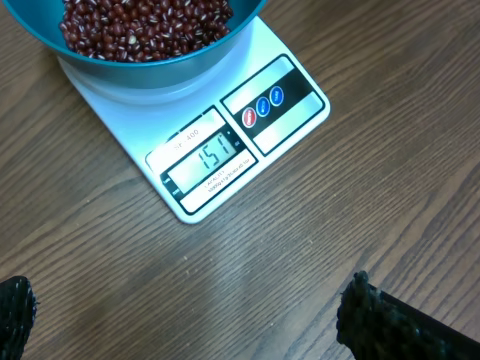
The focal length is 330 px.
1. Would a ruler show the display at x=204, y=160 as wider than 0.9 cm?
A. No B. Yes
B
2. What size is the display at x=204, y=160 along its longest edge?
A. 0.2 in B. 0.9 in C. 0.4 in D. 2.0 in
D
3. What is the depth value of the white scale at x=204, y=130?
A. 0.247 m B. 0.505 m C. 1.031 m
A
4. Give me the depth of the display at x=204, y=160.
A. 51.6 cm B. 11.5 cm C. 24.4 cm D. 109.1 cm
C
